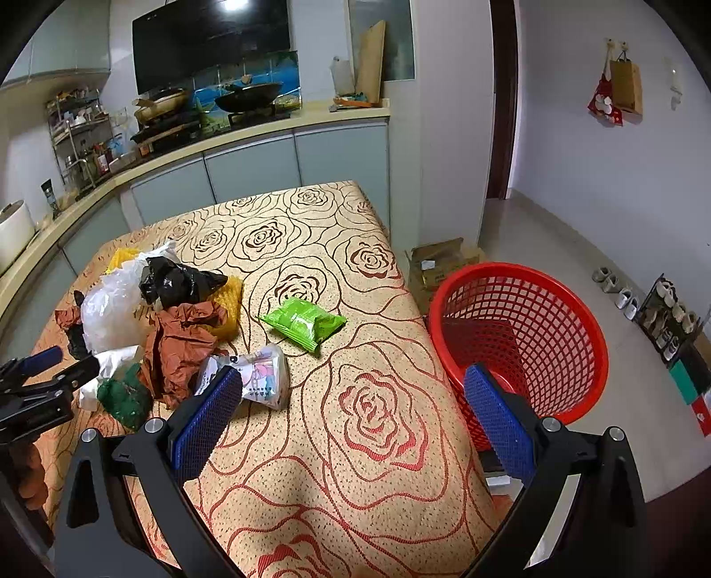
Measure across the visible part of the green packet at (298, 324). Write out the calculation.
Physical size ≈ 3.6 cm
Edge pixels: (289, 338), (313, 304)
Size in pixels = √((313 − 289)² + (338 − 304)²) = 42 px
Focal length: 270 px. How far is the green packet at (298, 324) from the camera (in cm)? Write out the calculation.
Distance from the camera = focal length × physical size ÷ size in pixels = 270 × 3.6 ÷ 42 = 23.1 cm
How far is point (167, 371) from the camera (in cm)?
16.0
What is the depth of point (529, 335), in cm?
31.8
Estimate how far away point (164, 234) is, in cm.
44.0
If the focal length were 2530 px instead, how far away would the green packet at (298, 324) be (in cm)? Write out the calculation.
Distance from the camera = focal length × physical size ÷ size in pixels = 2530 × 3.6 ÷ 42 = 216.9 cm
